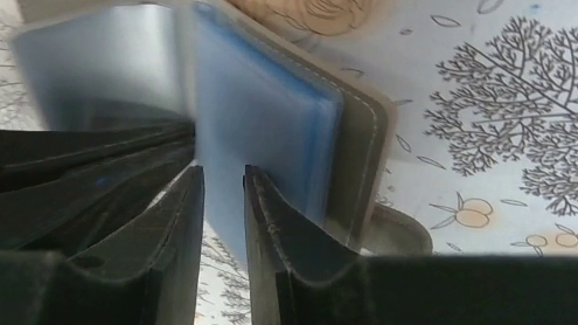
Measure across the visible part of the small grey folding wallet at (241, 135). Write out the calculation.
True size ≈ 19.4 cm
Edges: (19, 3), (430, 248)
Size in pixels = √((430 - 19)² + (248 - 3)²) = 478 px
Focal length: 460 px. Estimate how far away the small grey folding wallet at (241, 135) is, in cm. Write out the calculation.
Depth = focal length · true size / size in pixels = 460 · 19.4 / 478 = 18.7 cm
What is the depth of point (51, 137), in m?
0.159
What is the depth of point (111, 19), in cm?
16.8
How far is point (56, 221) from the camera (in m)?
0.141
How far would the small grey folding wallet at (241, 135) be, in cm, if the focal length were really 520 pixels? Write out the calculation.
Depth = focal length · true size / size in pixels = 520 · 19.4 / 478 = 21.1 cm
